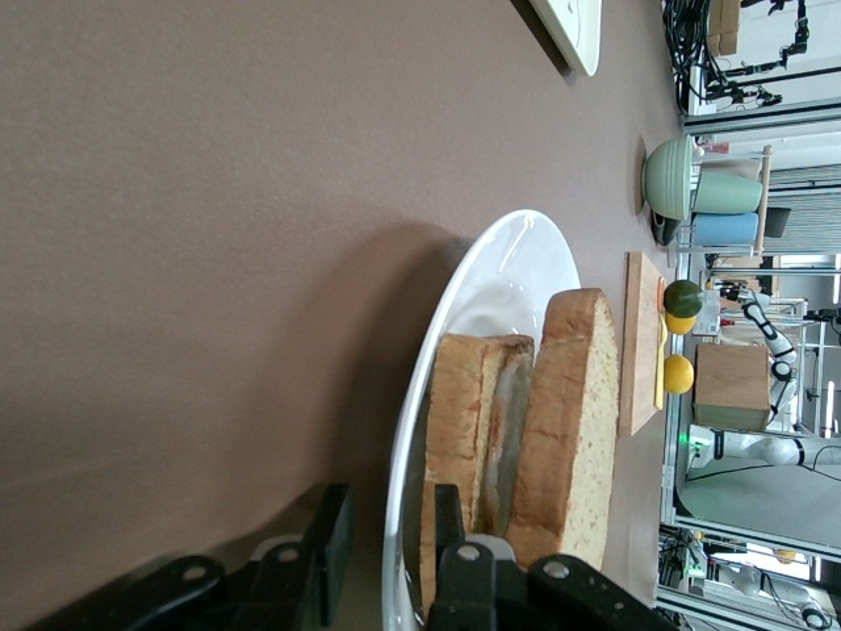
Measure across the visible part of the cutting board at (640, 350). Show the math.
True size ≈ 23.9 cm
Edge pixels: (638, 431), (644, 253)
Size in pixels = √((644 - 638)² + (431 - 253)²) = 178 px
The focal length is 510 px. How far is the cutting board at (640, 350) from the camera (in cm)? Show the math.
Distance from the camera = focal length × true size / size in pixels = 510 × 23.9 / 178 = 68.5 cm
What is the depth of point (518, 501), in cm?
16.0
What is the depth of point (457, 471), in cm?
16.0
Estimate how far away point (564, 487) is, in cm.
15.8
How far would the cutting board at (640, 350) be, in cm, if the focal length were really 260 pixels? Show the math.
Distance from the camera = focal length × true size / size in pixels = 260 × 23.9 / 178 = 34.9 cm
